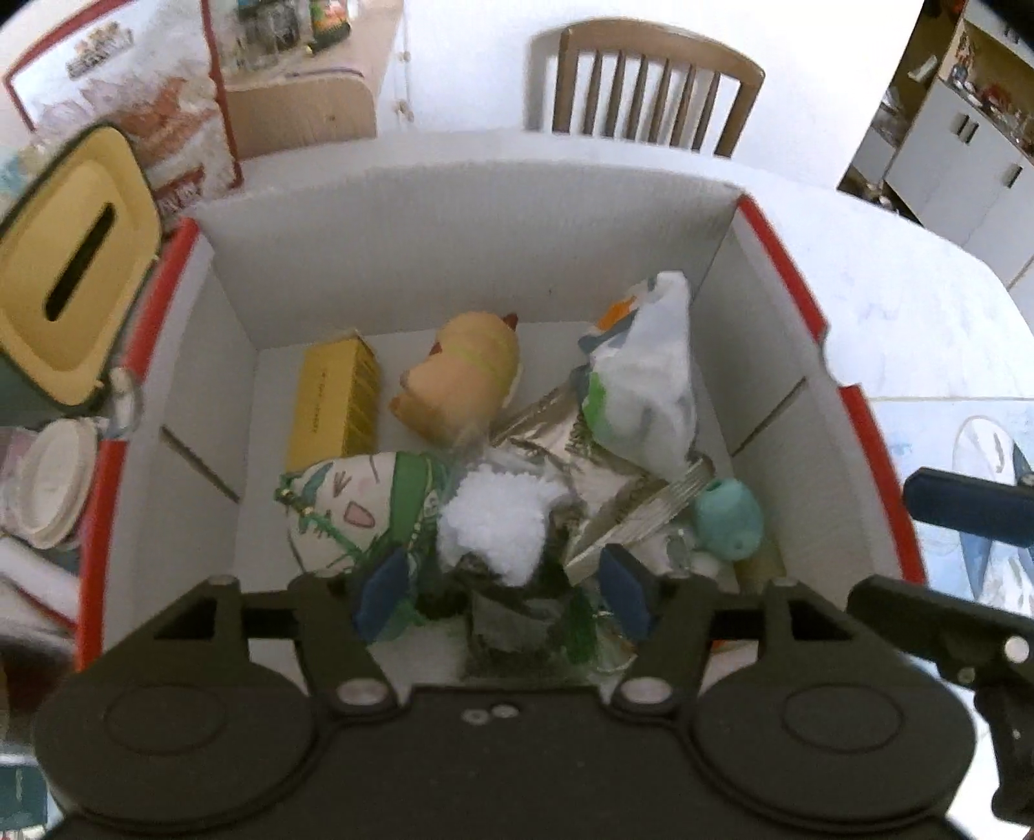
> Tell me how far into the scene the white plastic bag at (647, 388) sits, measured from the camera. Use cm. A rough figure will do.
16 cm
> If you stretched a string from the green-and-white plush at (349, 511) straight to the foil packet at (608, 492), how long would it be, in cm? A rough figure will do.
10 cm
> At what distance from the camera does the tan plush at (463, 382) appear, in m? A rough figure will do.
0.20 m
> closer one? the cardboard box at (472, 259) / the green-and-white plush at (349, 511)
the green-and-white plush
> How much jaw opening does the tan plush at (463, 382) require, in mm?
42 mm
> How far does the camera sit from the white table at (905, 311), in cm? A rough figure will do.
34 cm
